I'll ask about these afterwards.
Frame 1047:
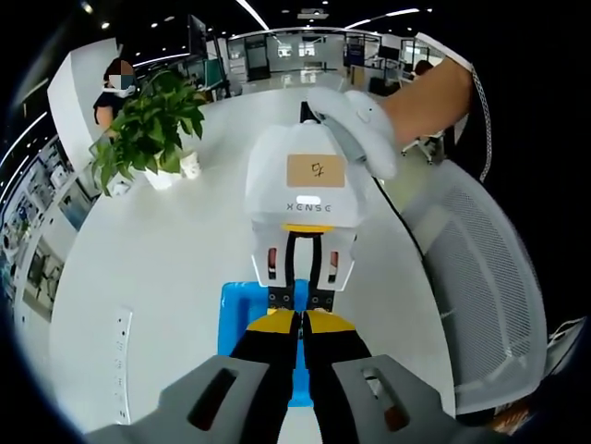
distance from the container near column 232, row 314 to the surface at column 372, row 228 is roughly 29.1 cm
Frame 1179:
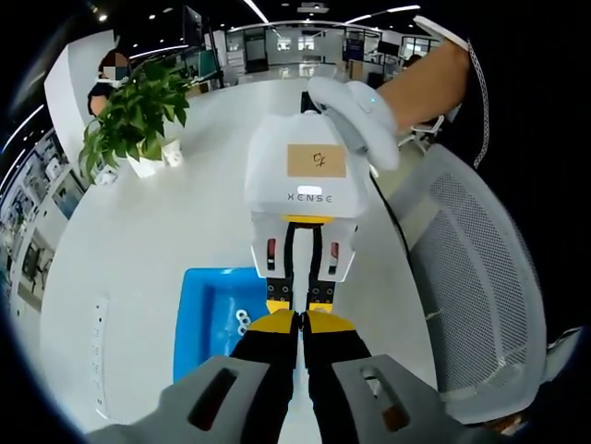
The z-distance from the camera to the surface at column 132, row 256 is 29.1 cm.
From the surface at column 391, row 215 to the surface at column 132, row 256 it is 53.7 cm.
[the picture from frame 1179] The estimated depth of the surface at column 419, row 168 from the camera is 28.7 cm.
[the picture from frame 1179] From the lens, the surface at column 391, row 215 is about 35.1 cm away.
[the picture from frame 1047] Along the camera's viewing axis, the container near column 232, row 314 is 24.6 cm out.
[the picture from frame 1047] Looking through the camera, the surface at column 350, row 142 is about 8.9 cm away.
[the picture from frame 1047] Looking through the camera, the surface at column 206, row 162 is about 57.2 cm away.
